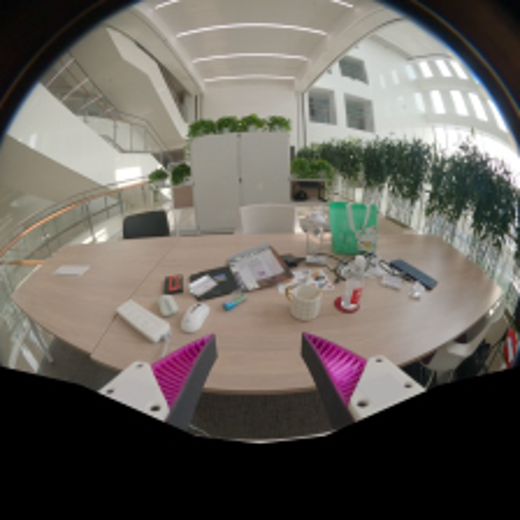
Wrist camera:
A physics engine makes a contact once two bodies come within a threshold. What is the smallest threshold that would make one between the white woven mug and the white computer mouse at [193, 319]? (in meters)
0.24 m
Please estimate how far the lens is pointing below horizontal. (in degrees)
27°
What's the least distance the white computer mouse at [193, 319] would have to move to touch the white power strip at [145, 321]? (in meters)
0.04 m
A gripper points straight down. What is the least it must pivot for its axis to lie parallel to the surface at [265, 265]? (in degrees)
75°
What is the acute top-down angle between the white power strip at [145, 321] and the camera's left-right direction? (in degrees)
25°
